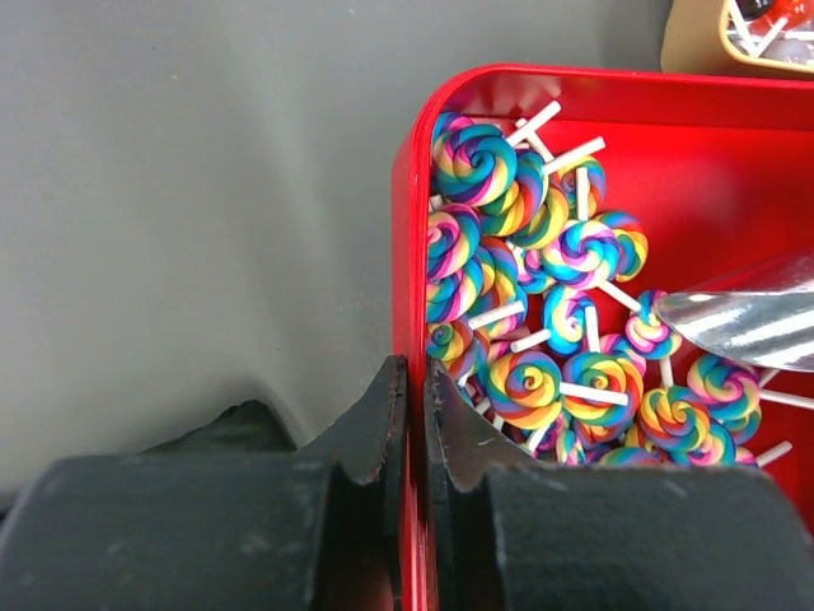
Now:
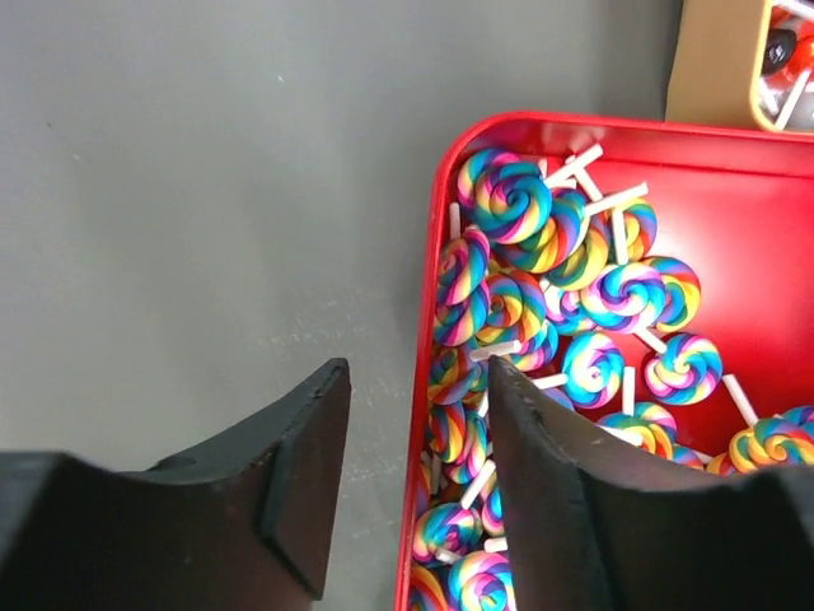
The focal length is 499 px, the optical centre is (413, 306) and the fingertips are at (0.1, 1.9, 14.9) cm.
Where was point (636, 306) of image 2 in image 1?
[593, 261]
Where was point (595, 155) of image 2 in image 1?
[553, 112]
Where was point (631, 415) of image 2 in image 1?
[598, 352]
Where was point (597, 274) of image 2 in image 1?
[558, 231]
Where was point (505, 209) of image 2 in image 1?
[470, 172]
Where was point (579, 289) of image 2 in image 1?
[541, 247]
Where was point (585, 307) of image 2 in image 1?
[548, 263]
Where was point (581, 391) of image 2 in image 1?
[564, 342]
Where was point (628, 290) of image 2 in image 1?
[586, 247]
